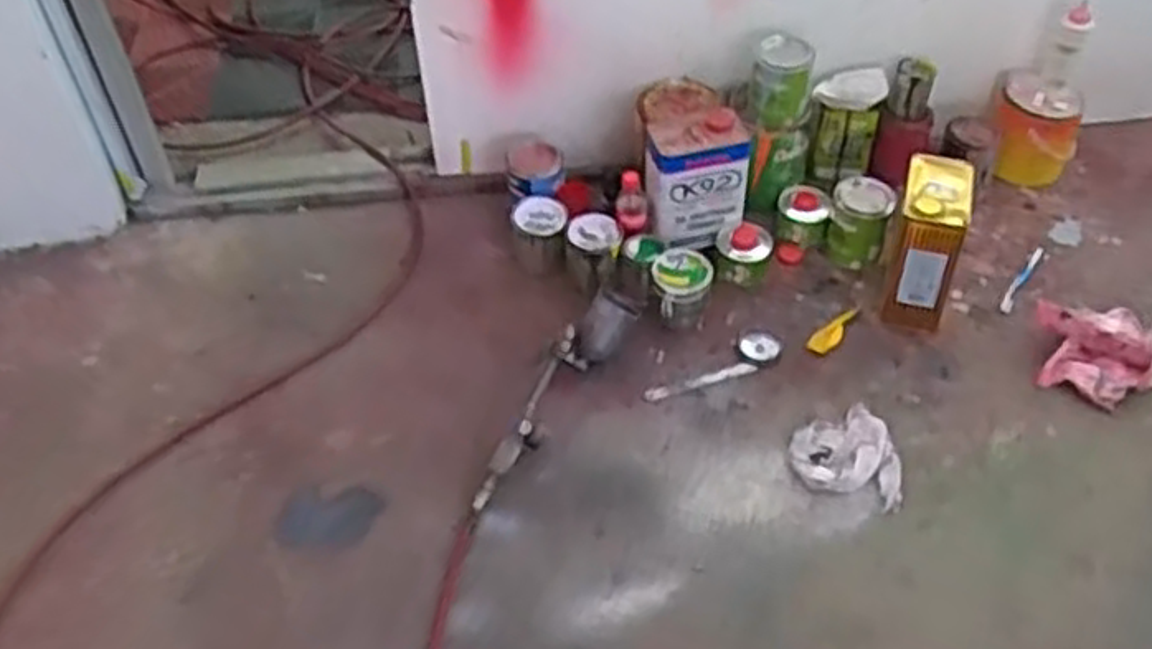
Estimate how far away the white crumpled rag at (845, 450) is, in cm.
172.3
